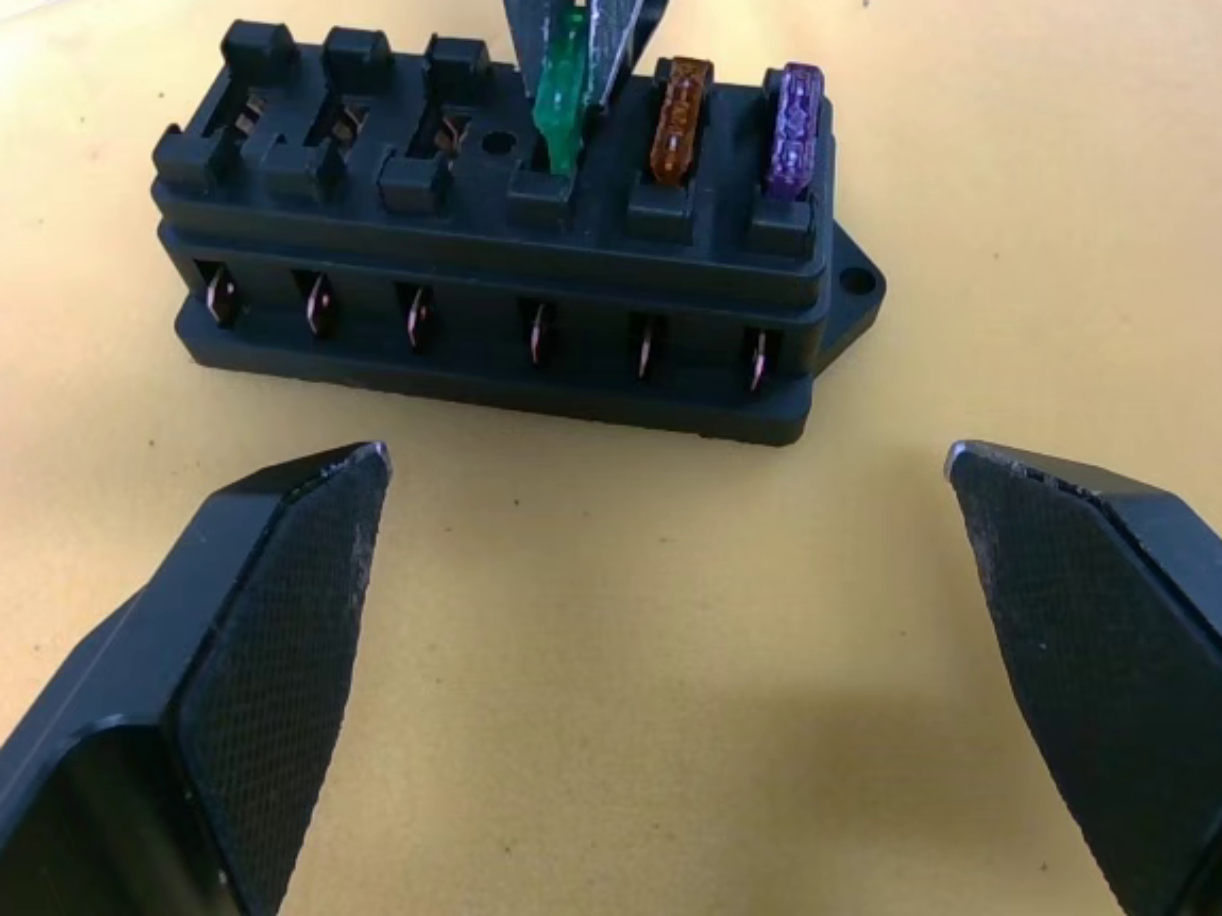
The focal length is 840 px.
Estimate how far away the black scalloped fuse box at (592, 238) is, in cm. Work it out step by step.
Physical size ≈ 10.0 cm
Edge pixels: (154, 194), (877, 268)
Size in the image = √((877 − 154)² + (268 − 194)²) = 727 px
Distance = focal length × physical size ÷ size in the image = 840 × 10.0 ÷ 727 = 11.6 cm
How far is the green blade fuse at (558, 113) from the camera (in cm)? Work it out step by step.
Physical size ≈ 2.0 cm
Edge pixels: (550, 172), (575, 6)
Size in the image = √((575 − 550)² + (172 − 6)²) = 168 px
Distance = focal length × physical size ÷ size in the image = 840 × 2.0 ÷ 168 = 10.0 cm
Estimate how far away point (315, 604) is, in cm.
7.8
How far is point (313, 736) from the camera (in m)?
0.077
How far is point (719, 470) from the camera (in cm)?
11.6
